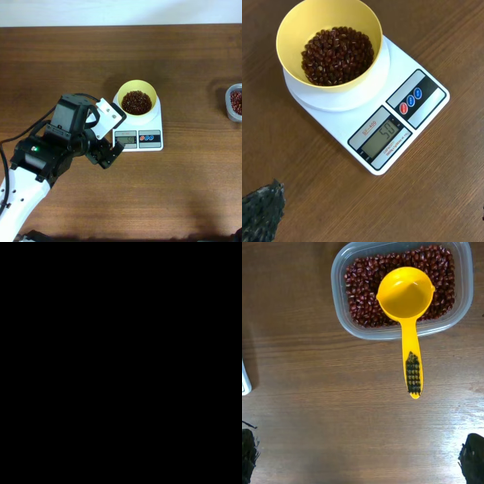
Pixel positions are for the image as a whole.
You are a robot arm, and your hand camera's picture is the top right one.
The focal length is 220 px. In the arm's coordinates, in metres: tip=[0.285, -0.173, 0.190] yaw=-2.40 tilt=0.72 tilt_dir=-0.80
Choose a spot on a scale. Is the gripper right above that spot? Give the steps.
Scale: pixel (424, 107)
Where the gripper would land: (390, 186)
Error right in the picture ≈ 0.046 m
Error up in the picture ≈ 0.105 m
Picture right, in the arm's axes = (cos(yaw), sin(yaw)) = (cos(-2.40), sin(-2.40)) = (-0.737, -0.675)
Picture up, in the arm's axes = (-sin(yaw), cos(yaw)) = (0.675, -0.737)
Move = error right * picture right + error up * picture up = 0.046 * (-0.737, -0.675) + 0.105 * (0.675, -0.737) = (0.037, -0.108) m
Target = tip + move = (0.285, -0.173) + (0.037, -0.108) = (0.322, -0.281) m
Distance to move = sqrt(0.037^2 + (-0.108)^2) = 0.114 m
Lined up (within 0.02 m)? 0.114 >= 0.02, so no
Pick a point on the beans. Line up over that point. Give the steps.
Beans: pixel (337, 55)
Where the gripper would land: (390, 186)
Error right in the picture ≈ -0.067 m
Error up in the picture ≈ 0.159 m
Picture right, in the arm's axes = (cos(yaw), sin(yaw)) = (cos(-2.40), sin(-2.40)) = (-0.737, -0.675)
Picture up, in the arm's axes = (-sin(yaw), cos(yaw)) = (0.675, -0.737)
Move = error right * picture right + error up * picture up = -0.067 * (-0.737, -0.675) + 0.159 * (0.675, -0.737) = (0.157, -0.072) m
Target = tip + move = (0.285, -0.173) + (0.157, -0.072) = (0.442, -0.245) m
Distance to move = sqrt(0.157^2 + (-0.072)^2) = 0.173 m
Lined up before moving (within 0.02 m)? 0.173 >= 0.02, so no
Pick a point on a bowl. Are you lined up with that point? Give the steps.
Bowl: pixel (293, 27)
Where the gripper would land: (390, 186)
Error right in the picture ≈ -0.117 m
Error up in the picture ≈ 0.185 m
Picture right, in the arm's axes = (cos(yaw), sin(yaw)) = (cos(-2.40), sin(-2.40)) = (-0.737, -0.675)
Picture up, in the arm's axes = (-sin(yaw), cos(yaw)) = (0.675, -0.737)
Move = error right * picture right + error up * picture up = -0.117 * (-0.737, -0.675) + 0.185 * (0.675, -0.737) = (0.211, -0.057) m
Target = tip + move = (0.285, -0.173) + (0.211, -0.057) = (0.496, -0.230) m
Distance to move = sqrt(0.211^2 + (-0.057)^2) = 0.219 m
Lined up (within 0.02 m)? 0.219 >= 0.02, so no
